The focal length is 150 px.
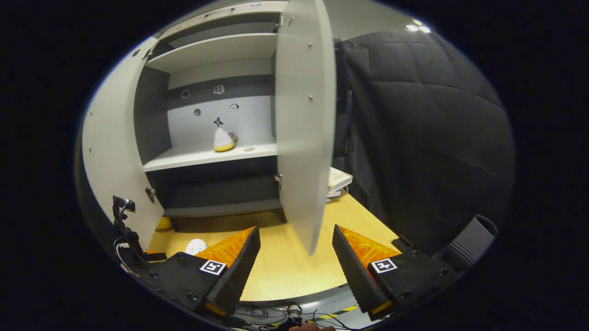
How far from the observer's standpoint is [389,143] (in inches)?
27.54

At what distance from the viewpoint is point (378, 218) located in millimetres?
856

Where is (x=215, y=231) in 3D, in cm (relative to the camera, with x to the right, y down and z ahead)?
(-29.8, 26.6, 44.1)

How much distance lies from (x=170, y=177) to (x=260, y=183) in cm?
43.5

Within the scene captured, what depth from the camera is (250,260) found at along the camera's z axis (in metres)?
0.10

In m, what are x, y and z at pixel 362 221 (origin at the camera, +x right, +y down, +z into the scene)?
(0.291, 0.257, 0.546)

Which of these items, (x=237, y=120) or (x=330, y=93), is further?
(x=237, y=120)

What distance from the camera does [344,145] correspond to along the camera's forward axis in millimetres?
976

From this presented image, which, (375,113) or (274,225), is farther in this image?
(375,113)

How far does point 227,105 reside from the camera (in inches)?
20.47

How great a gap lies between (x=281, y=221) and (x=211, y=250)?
1.554 feet

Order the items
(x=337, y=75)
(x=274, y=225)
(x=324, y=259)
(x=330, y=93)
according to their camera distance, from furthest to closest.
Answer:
(x=337, y=75), (x=274, y=225), (x=324, y=259), (x=330, y=93)

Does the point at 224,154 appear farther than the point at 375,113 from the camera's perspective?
No

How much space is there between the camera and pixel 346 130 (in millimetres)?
937

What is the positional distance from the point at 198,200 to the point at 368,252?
0.55 meters

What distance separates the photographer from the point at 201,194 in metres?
0.48

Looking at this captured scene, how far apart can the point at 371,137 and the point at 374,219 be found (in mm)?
559

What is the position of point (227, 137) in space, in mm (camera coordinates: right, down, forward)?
(-203, -106, 393)

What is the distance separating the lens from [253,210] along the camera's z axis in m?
0.43

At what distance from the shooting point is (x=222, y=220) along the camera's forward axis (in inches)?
19.71

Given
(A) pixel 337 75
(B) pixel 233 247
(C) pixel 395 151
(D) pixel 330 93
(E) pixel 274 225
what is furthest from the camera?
(A) pixel 337 75

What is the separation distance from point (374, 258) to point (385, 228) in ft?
1.89

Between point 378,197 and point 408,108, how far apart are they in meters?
0.66
